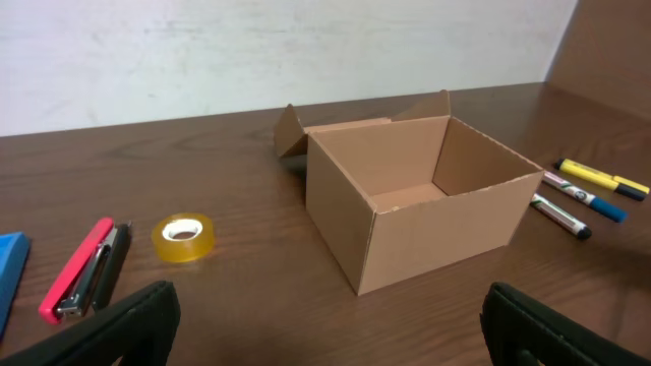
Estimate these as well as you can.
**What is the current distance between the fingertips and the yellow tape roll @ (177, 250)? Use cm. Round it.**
The gap is 26 centimetres.

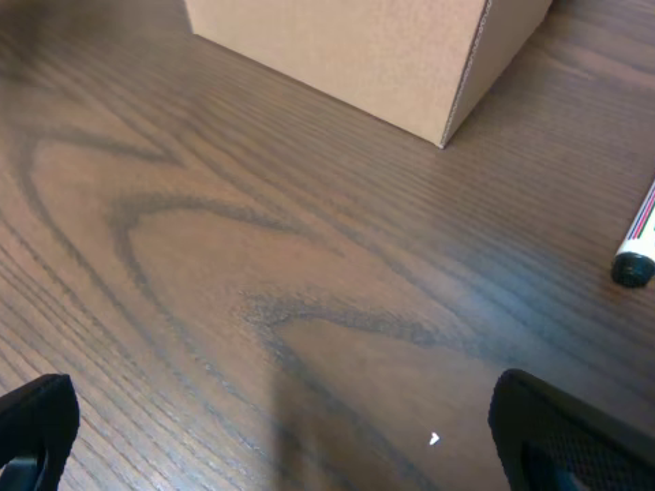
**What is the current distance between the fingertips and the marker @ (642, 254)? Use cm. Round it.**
The gap is 18 centimetres.

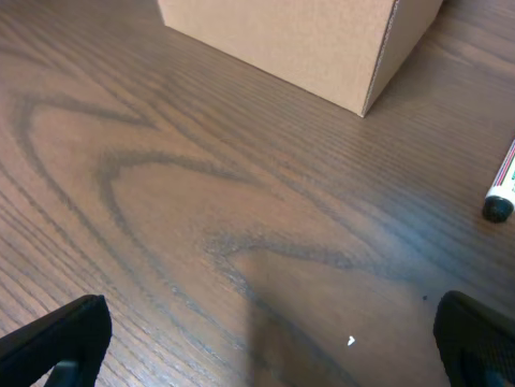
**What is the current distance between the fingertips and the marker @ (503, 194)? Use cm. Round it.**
The gap is 17 centimetres.

